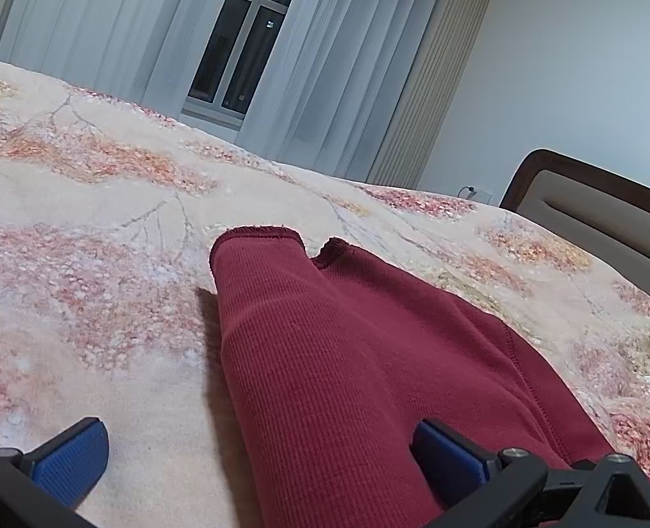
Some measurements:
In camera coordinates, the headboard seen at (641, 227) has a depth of 148.6 cm.
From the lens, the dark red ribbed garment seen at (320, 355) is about 15.9 cm away.
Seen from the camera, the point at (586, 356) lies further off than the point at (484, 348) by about 24.8 cm.
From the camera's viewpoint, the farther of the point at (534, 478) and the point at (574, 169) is the point at (574, 169).
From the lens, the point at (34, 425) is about 12.7 cm away.
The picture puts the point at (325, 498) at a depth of 11.5 cm.
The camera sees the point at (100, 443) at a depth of 11.9 cm.
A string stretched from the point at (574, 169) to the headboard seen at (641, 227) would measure 48.8 cm.
